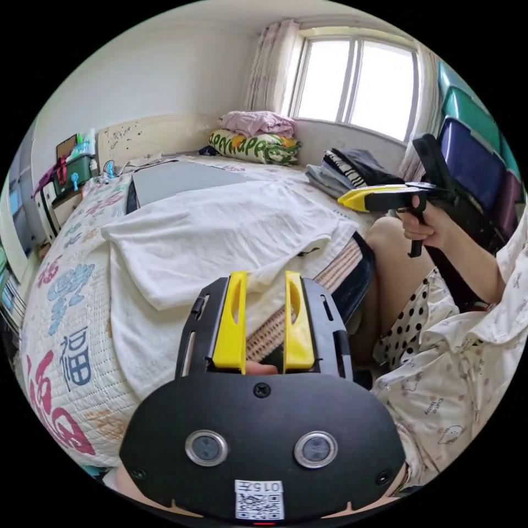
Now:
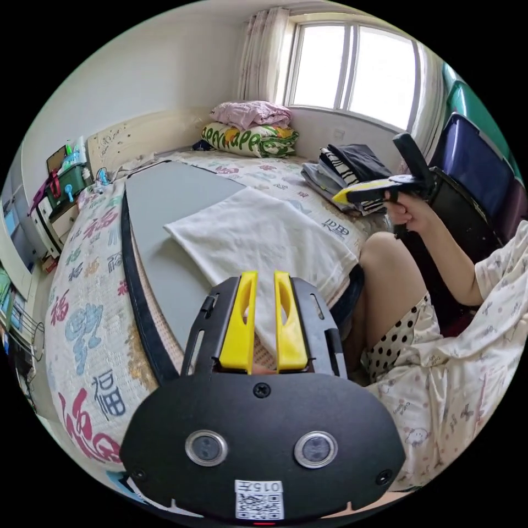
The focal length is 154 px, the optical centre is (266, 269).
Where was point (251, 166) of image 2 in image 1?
[256, 168]
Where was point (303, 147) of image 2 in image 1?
[306, 156]
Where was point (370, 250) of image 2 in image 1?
[377, 231]
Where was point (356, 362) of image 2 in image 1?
[368, 355]
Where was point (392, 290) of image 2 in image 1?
[403, 267]
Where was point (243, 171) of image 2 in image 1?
[249, 170]
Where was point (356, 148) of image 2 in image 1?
[357, 152]
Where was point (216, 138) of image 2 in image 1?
[223, 144]
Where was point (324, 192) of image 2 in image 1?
[328, 189]
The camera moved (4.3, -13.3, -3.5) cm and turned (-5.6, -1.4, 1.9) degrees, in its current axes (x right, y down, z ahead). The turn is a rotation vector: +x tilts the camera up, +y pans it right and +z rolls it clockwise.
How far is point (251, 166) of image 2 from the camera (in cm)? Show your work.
Match in image 1: (256, 168)
Lens distortion: too large to triangulate
Estimated depth: about 118.7 cm
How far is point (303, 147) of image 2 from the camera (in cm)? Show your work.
Match in image 1: (306, 156)
Lens distortion: too large to triangulate
Estimated depth: about 168.1 cm
